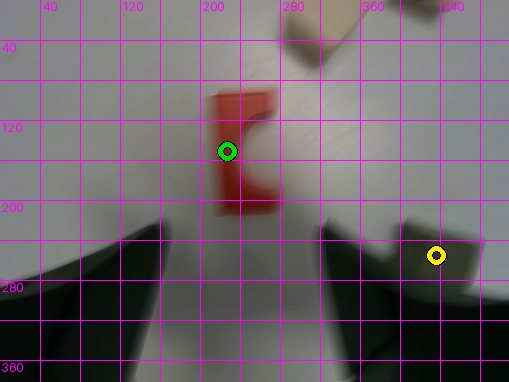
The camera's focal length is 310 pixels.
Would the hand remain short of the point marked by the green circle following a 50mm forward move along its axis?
Nope.
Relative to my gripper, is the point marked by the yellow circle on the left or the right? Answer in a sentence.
To reach the point marked by the yellow circle, the hand has to go right.
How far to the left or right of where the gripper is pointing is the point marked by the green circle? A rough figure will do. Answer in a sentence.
The left-right offset of the point marked by the green circle with respect to the end effector is 7mm left.
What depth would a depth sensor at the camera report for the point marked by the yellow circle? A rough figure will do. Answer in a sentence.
Relative to the camera, the point marked by the yellow circle sits at a depth of 154mm.
